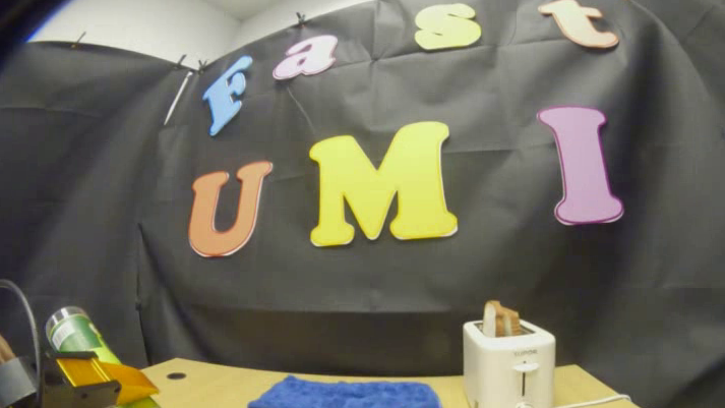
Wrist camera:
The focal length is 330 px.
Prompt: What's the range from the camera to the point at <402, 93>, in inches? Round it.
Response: Around 34 inches.

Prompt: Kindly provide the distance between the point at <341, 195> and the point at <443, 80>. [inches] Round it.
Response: Around 18 inches.

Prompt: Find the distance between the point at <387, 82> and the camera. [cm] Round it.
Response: Around 90 centimetres.

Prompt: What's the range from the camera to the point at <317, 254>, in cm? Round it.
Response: Around 77 centimetres.

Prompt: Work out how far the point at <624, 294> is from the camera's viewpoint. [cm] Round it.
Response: Around 48 centimetres.

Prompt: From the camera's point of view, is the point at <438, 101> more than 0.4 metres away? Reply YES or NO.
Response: YES.

